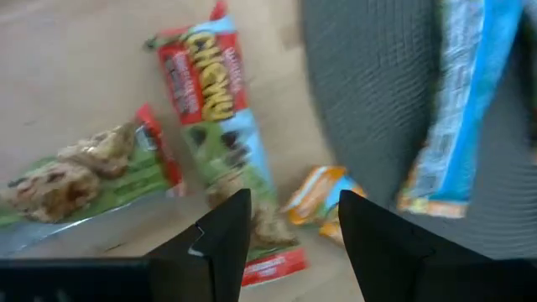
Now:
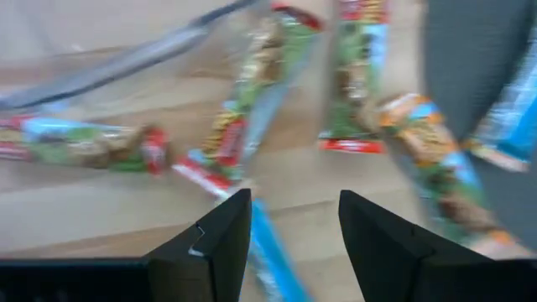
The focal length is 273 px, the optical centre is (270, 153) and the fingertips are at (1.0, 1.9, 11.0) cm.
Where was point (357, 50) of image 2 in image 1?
[220, 161]
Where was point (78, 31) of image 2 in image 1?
out of view
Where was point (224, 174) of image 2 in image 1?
out of view
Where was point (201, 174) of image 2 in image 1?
out of view
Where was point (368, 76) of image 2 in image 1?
[254, 182]
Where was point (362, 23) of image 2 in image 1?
[214, 120]
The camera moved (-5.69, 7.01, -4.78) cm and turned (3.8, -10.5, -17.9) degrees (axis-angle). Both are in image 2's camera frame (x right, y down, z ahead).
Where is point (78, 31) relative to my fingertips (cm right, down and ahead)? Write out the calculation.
Match in image 1: out of view, so can't triangulate
Depth by eye ~ 17.7 cm
Right of the camera ~ -12.7 cm
Down from the camera ~ -8.1 cm
Offset = (right, down, depth) - fingertips = (-12.7, -8.1, 17.7) - (1.0, 1.9, 11.0) = (-13.7, -10.0, 6.7) cm
Between the fingers? no
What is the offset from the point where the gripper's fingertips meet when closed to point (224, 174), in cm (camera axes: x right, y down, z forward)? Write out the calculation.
Match in image 1: out of view, so can't triangulate
Depth by eye ~ 17.5 cm
Right of the camera = (x - centre x) * depth / focal length = (224 - 270) * 17.5 / 273 = -2.9 cm
Down from the camera = (y - centre y) * depth / focal length = (174 - 153) * 17.5 / 273 = 1.3 cm
Offset = (right, down, depth) - fingertips = (-2.9, 1.3, 17.5) - (1.0, 1.9, 11.0) = (-3.9, -0.6, 6.5) cm
Between the fingers? no
